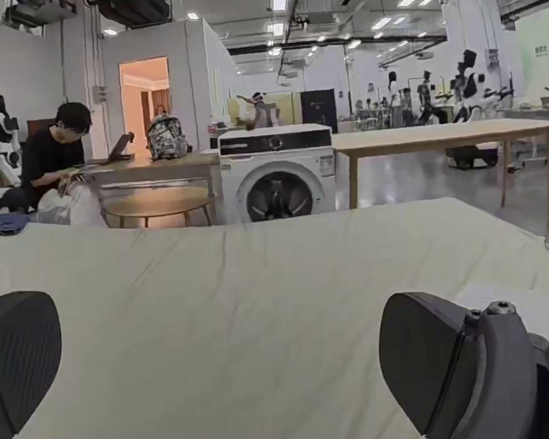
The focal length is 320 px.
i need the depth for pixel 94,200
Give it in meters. The depth is 1.80 metres.
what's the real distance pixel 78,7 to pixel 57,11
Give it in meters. Close to 0.68 metres.
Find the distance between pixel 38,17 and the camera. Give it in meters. Estimated at 4.17 metres.
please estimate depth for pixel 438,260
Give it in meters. It's 0.75 metres away.
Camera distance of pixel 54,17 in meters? Somewhere near 4.47 metres.
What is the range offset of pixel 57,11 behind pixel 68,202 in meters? by 2.54 metres
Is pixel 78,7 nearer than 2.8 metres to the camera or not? no
